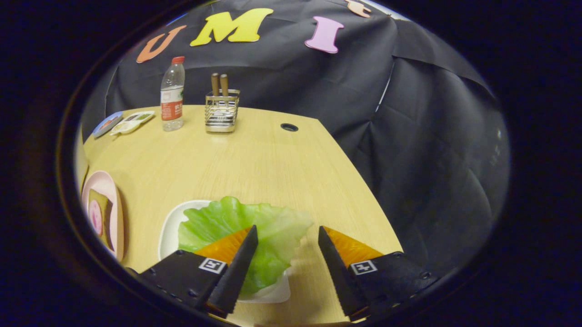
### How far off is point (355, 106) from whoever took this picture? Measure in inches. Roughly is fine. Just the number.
27

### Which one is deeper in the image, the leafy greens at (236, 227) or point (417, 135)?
point (417, 135)

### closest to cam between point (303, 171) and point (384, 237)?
point (384, 237)

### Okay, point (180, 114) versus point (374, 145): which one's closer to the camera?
point (180, 114)

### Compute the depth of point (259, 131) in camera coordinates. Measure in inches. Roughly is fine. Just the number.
15

